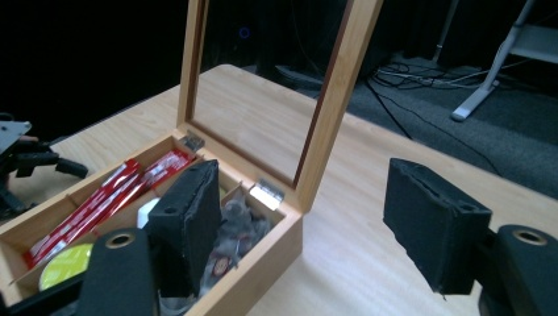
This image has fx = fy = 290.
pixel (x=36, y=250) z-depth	305 mm
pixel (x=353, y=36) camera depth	223 mm
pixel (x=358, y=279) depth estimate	309 mm
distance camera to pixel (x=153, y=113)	554 mm
